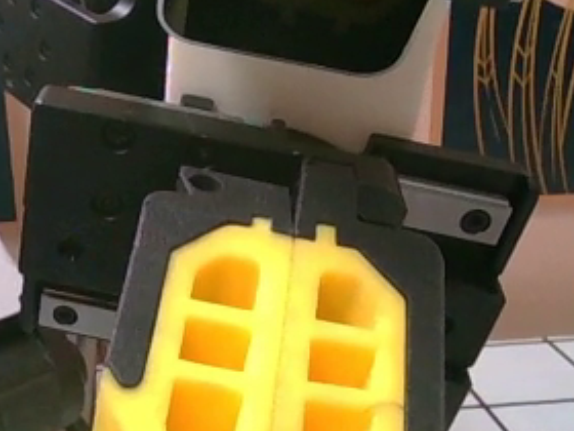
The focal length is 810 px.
In this photo, does point (21, 349) lie less than 900 mm from the point the shot was taken from? (Y/N)
Y
How far away from the viewer does point (386, 421) sit? Answer in mm. Digits only.
120
Depth to point (42, 286), please. Answer in mm. Digits only.
173
Does point (167, 327) or point (318, 175) sit farther from the camera?
point (318, 175)
Can you tell me which is farther away, point (193, 354) or point (507, 19)?
point (507, 19)
I'm wondering how far point (21, 349) is from point (386, 421). Answer in mm. Digits only.
322
